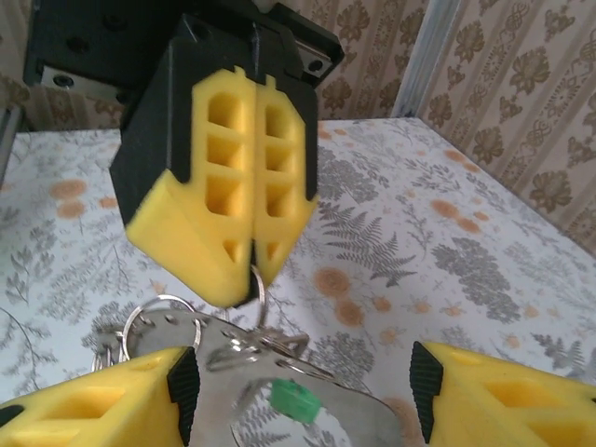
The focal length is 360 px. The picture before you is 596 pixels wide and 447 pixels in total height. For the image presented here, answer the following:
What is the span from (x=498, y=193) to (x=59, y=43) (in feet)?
2.032

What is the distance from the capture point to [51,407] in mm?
64

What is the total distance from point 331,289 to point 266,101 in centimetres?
29.5

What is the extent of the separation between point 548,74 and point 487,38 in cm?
14.0

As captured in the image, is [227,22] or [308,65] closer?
[227,22]

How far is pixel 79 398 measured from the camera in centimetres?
6.9

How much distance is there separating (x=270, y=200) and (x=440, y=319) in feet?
1.049

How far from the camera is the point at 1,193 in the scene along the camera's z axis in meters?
0.407

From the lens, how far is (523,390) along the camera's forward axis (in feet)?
0.232

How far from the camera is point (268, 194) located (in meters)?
0.110

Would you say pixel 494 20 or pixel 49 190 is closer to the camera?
pixel 49 190

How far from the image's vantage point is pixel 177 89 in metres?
0.090

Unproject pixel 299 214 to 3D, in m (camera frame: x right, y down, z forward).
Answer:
(0.000, -0.003, 0.113)

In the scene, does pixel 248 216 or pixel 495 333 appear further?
pixel 495 333

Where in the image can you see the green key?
(296,400)

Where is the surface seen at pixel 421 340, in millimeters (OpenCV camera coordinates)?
(117, 113, 350)

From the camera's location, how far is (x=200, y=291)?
104mm

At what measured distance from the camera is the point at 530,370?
0.073 metres
